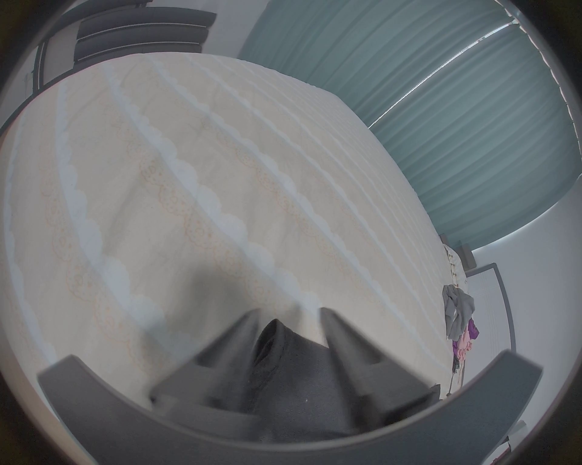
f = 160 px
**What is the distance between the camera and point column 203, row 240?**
0.096 meters.

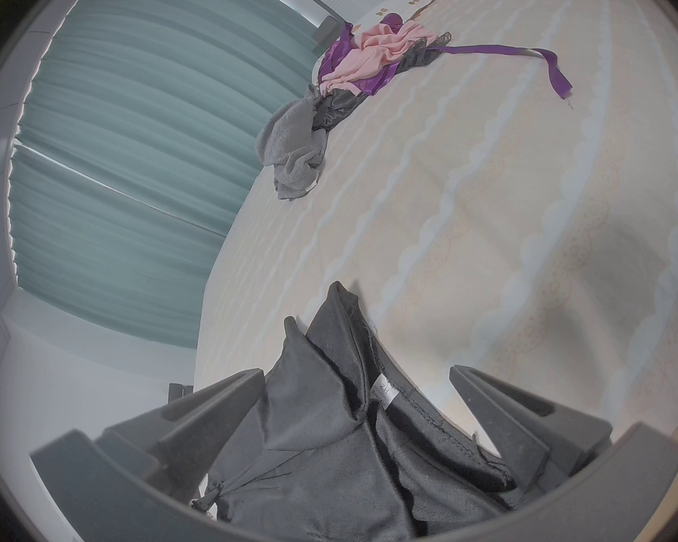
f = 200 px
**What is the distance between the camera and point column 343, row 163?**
0.291 meters.

